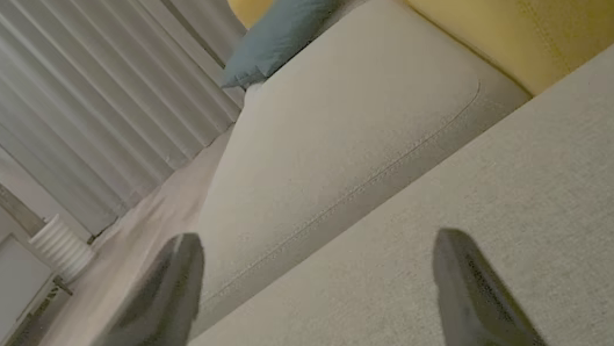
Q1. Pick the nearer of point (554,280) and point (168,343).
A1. Point (168,343), I think.

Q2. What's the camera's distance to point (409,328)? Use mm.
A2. Roughly 313 millimetres.

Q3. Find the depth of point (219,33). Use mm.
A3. Roughly 3824 millimetres.

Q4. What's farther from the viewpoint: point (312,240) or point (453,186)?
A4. Point (312,240) lies farther out.

